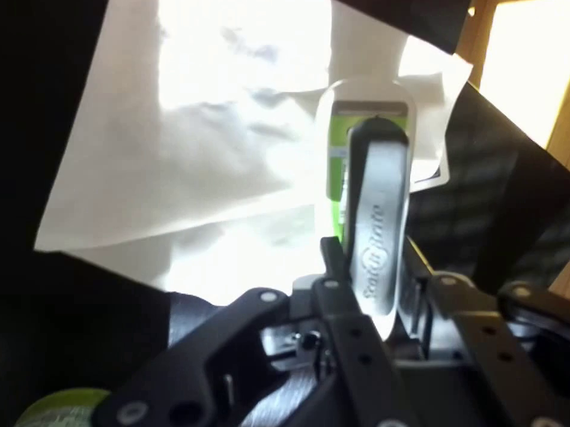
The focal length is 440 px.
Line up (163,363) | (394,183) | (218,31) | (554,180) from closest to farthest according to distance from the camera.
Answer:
(163,363)
(394,183)
(218,31)
(554,180)

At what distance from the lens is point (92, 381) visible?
0.25 m

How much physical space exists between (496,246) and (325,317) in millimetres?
541

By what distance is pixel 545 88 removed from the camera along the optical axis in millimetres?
947

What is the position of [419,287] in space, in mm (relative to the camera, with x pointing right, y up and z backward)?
(41, -23, -134)

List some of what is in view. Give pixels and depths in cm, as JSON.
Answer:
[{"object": "tissue", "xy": [213, 153], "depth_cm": 21.8}, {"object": "scrubbing brush", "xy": [376, 206], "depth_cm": 14.9}]

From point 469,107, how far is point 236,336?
49.5cm

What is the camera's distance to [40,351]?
245 millimetres

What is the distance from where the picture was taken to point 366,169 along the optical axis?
14.6 centimetres

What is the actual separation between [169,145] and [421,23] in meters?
0.13

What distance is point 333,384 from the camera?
0.09 metres

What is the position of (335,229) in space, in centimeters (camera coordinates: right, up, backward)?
(2.2, -0.7, -19.4)

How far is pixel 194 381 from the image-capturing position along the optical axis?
89mm

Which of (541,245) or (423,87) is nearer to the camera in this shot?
(423,87)

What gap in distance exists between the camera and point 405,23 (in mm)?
208

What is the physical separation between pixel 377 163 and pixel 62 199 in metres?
0.16

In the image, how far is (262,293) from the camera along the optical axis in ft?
0.39

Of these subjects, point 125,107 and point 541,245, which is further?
point 541,245
